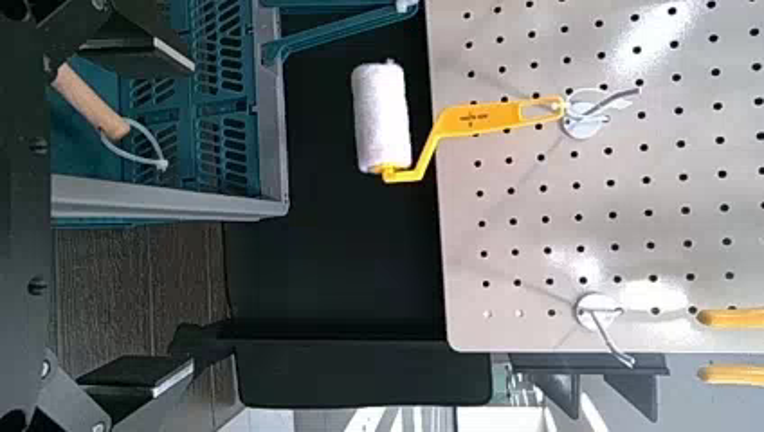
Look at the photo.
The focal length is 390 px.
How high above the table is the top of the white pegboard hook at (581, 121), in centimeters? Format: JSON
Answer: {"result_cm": 13.0}
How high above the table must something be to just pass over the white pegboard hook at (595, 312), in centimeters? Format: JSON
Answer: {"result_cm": 10.0}
